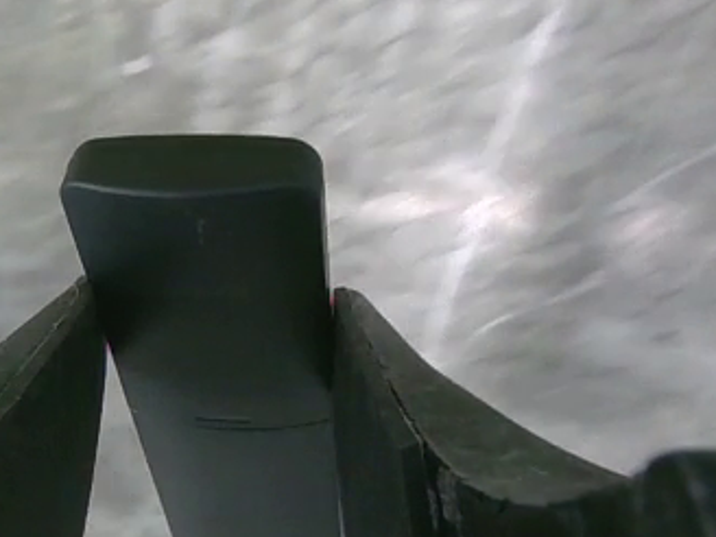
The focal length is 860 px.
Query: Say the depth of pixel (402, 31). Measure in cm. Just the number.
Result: 25.1
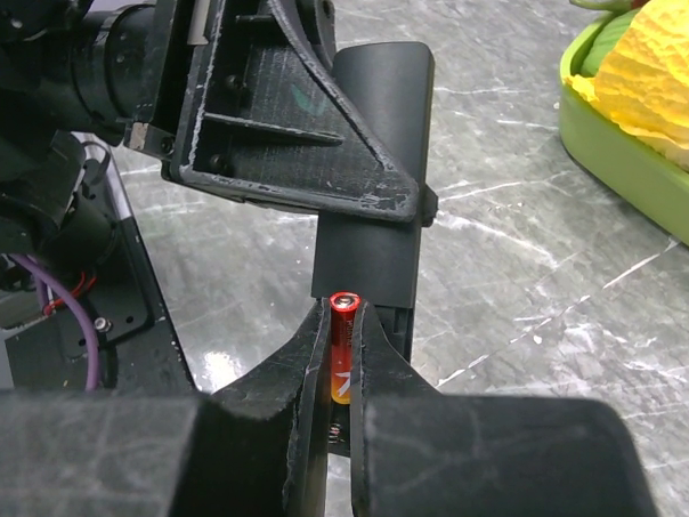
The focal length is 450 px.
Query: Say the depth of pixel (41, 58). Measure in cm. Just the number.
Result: 20.1
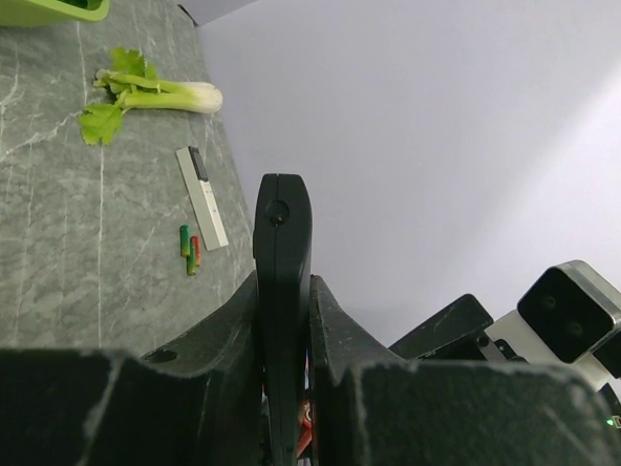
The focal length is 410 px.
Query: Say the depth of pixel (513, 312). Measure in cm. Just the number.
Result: 24.1
